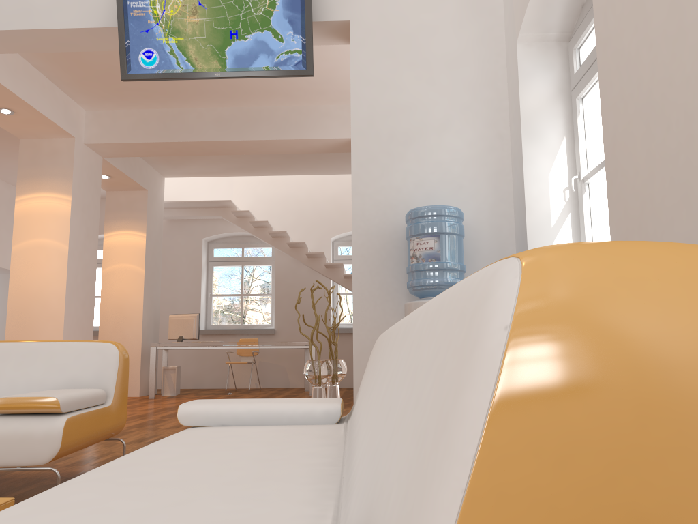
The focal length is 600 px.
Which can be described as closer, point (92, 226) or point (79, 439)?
point (79, 439)

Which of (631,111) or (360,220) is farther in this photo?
(360,220)

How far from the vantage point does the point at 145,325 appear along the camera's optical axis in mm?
8789

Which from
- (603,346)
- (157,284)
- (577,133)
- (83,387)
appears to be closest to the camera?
(603,346)

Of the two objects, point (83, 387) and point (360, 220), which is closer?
point (83, 387)

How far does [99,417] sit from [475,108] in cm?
313

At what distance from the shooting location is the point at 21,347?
3020mm

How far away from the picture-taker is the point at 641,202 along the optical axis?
87.3 inches

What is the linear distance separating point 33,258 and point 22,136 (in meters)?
1.38

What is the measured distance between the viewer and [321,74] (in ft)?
20.2

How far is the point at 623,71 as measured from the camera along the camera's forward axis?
2.36 metres

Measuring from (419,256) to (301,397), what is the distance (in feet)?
16.0

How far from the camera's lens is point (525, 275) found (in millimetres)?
333

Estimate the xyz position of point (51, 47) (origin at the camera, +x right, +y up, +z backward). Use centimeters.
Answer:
(-235, 169, -477)

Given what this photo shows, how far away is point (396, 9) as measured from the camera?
442 cm

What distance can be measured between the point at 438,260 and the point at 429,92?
1353 millimetres

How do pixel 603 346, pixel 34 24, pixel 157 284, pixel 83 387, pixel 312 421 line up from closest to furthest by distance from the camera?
pixel 603 346
pixel 312 421
pixel 83 387
pixel 34 24
pixel 157 284

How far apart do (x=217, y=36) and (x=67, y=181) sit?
3.30 metres

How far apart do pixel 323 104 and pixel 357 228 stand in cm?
315

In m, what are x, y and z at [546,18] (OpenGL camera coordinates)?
(1.25, 1.54, -3.84)

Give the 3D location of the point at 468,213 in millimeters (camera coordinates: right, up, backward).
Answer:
(827, 332, -4179)

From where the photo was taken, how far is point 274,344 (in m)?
8.44

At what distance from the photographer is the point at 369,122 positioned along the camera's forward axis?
4.30 metres
